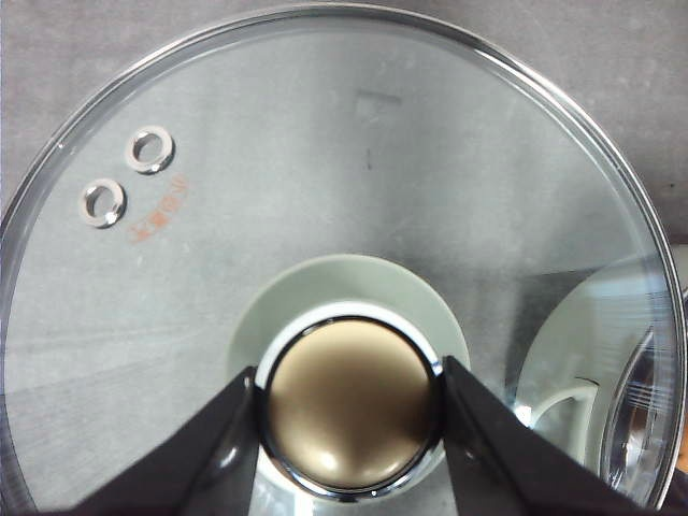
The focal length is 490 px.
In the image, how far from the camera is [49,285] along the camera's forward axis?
37.4cm

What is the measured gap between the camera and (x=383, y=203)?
0.39 metres

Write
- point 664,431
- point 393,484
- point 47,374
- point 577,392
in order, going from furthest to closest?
1. point 47,374
2. point 577,392
3. point 664,431
4. point 393,484

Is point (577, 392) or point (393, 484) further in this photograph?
point (577, 392)

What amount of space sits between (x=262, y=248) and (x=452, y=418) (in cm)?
29.2

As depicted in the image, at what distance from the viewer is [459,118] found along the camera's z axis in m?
0.39

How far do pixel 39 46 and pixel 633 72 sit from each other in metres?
0.48

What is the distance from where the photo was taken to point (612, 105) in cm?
38.9

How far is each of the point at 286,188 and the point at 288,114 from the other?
0.06 m

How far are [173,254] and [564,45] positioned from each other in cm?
35.2

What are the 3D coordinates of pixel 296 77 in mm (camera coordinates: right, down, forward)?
(-50, -144, 393)

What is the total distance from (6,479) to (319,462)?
12.5 centimetres

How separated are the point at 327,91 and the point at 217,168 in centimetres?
10.7

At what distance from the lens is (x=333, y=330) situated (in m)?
0.11

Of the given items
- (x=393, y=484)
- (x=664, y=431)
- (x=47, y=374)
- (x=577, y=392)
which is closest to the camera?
(x=393, y=484)

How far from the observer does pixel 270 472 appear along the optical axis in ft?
0.44

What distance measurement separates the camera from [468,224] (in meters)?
0.38

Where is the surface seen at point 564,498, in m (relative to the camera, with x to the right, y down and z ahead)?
(0.030, 0.035, 0.072)

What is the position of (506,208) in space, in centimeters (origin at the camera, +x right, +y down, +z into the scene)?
(11.7, -3.9, 38.5)

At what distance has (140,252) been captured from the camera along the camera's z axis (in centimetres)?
38.0

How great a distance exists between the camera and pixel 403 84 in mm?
394
